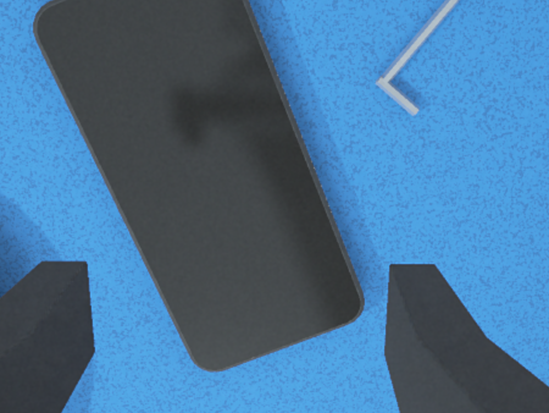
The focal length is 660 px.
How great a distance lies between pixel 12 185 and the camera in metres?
0.256

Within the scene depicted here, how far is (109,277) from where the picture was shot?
267mm

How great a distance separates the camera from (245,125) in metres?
0.242

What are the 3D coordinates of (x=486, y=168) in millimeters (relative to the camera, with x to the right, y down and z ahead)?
(83, -15, 256)

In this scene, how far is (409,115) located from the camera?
250 mm

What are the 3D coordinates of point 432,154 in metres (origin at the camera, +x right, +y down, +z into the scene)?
(0.061, -0.020, 0.254)

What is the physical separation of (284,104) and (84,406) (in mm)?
155

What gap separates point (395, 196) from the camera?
10.18 inches

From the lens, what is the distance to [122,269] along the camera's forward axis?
266 mm

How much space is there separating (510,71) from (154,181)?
140 millimetres

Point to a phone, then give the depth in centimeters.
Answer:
[201,154], 24.5 centimeters

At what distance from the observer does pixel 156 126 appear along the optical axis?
24.2cm

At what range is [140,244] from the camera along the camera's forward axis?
25.5cm

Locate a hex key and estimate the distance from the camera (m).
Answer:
(417, 43), 0.239 m
